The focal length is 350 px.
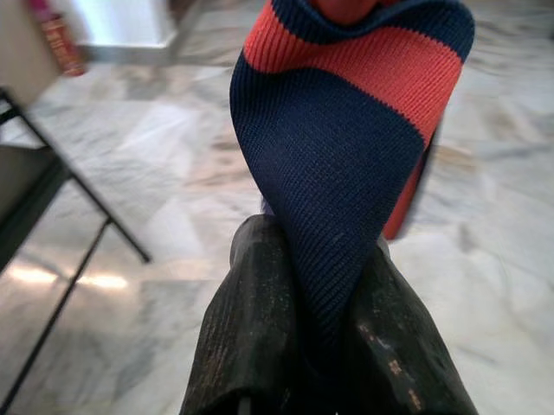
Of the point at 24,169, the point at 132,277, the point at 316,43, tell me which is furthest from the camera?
the point at 132,277

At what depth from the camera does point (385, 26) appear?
0.200 feet

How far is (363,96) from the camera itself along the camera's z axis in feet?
0.22

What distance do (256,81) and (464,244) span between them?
1071 millimetres

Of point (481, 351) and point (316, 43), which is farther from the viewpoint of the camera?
point (481, 351)

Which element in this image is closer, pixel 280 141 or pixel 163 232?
pixel 280 141

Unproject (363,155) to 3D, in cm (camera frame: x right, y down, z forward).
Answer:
(1.4, -0.9, 6.1)

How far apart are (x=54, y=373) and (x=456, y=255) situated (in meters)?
1.04

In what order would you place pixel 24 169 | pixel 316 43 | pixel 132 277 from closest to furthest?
pixel 316 43, pixel 24 169, pixel 132 277

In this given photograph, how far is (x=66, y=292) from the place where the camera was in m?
0.77

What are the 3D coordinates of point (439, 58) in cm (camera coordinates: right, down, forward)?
(2.9, -2.7, 6.4)

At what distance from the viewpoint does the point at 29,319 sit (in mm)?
862

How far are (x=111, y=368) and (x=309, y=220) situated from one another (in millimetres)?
923

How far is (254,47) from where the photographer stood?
0.200ft

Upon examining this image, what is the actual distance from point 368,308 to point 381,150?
0.087 ft

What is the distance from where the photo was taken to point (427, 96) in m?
0.07

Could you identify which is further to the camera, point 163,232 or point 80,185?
point 163,232

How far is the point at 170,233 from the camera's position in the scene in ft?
3.29

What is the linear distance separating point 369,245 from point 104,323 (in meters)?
0.95

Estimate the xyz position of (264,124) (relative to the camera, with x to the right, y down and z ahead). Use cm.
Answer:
(-0.3, -1.8, 7.4)

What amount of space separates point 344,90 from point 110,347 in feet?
3.06

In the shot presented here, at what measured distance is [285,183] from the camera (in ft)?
0.23

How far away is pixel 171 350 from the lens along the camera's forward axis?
2.722 ft
